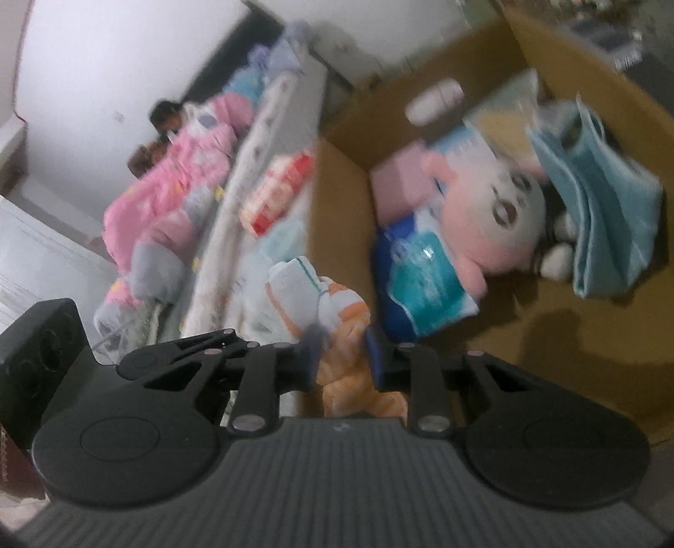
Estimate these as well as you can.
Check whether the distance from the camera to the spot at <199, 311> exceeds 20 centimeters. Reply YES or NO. YES
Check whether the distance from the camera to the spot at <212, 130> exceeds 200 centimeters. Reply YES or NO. NO
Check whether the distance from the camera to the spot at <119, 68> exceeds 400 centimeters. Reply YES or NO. NO
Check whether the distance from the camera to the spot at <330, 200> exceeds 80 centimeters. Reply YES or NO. NO
